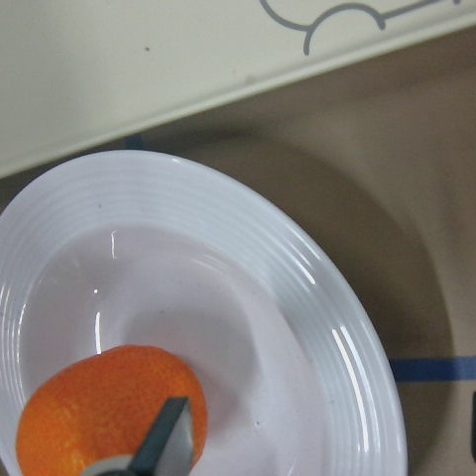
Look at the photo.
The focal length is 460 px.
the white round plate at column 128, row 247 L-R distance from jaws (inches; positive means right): -3.4
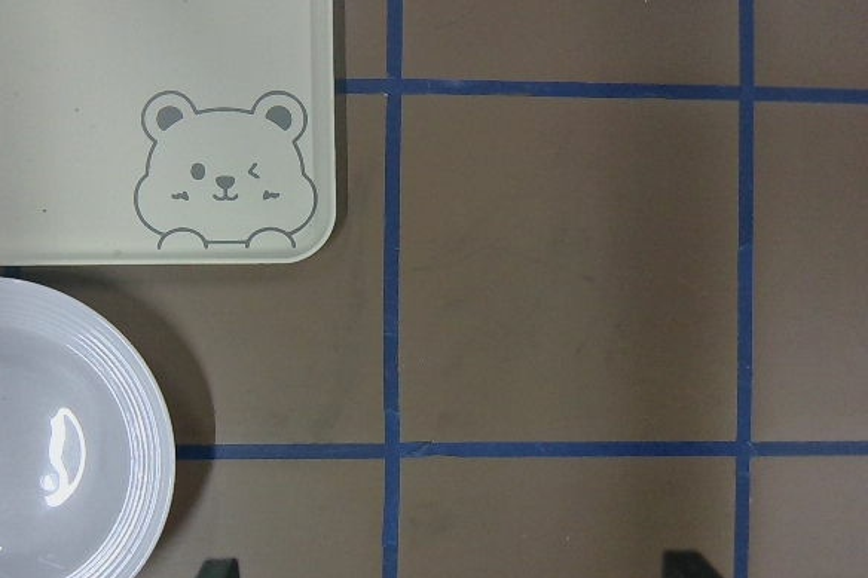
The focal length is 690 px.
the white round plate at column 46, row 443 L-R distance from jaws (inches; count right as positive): -9.3
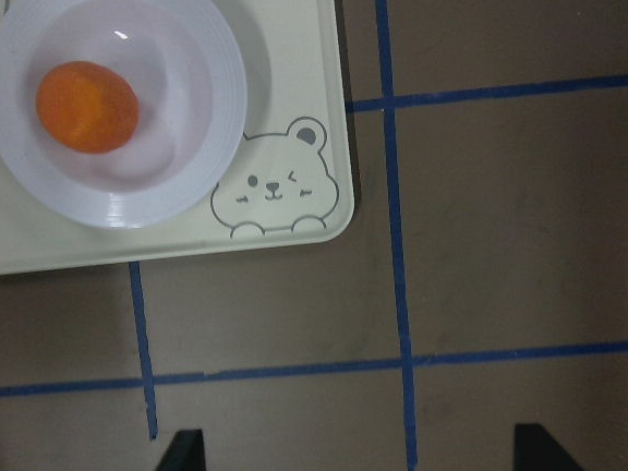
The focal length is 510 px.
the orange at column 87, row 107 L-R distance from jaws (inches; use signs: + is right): -7.5
